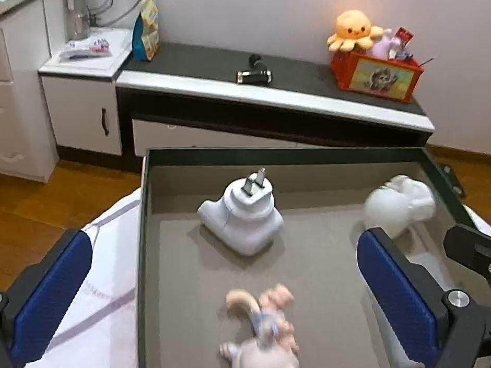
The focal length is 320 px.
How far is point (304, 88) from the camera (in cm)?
112.0
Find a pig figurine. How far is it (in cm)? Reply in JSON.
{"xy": [264, 343], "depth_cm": 15.7}
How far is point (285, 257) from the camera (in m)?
0.248
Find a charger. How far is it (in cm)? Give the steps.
Location: (243, 215)
Edge pixels: (216, 237), (273, 197)
Size in pixels = sqrt((273 - 216)**2 + (237 - 197)**2) = 70 px
Actual size ~ 5.4 cm
Depth = focal length * actual size / size in pixels = 320 * 5.4 / 70 = 24.7 cm
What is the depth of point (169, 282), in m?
0.221
